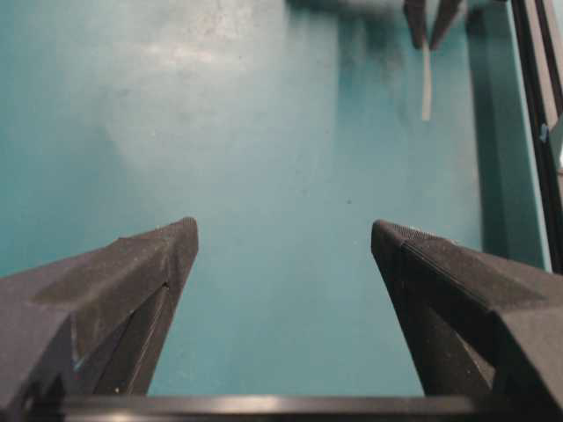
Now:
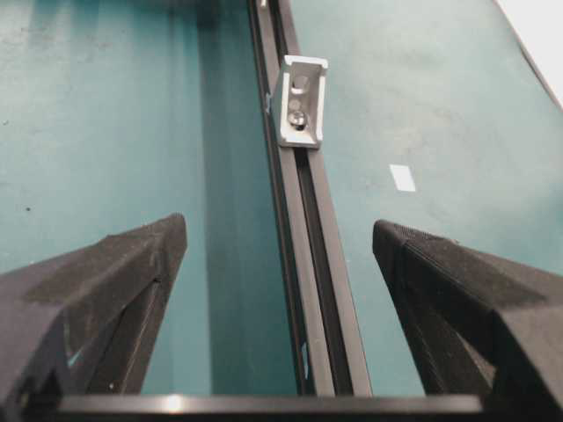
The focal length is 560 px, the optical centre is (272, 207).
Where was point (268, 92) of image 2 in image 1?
[545, 123]
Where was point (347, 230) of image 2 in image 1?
out of view
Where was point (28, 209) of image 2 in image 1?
[349, 200]
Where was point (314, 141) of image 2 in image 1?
out of view
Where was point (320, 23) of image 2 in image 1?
out of view
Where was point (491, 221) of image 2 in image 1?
out of view
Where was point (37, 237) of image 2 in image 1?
[357, 222]
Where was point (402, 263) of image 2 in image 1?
on the gripper
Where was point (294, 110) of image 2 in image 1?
out of view
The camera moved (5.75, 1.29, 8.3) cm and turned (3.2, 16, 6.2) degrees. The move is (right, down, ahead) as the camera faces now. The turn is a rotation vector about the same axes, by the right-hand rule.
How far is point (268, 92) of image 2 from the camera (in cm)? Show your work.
Same point in image 1: (545, 123)
Lens distortion: small
Corrected for the turn = (545, 123) rotated by (-3.2, -16, -6.2) degrees = (362, 142)
Parallax in x = 362 - 268 = 94 px
Pixels from centre = 362 - 272 = 90 px
Depth = (focal length * move right - pixels from centre * move ahead) / parallax = (560 * 5.75 - 90 * 8.3) / 94 = (3220 - 747) / 94 = 2473 / 94 = 26.3 cm
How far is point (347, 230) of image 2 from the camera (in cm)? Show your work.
Same point in image 1: out of view, so can't triangulate
Depth by eye ≈ 26.7 cm
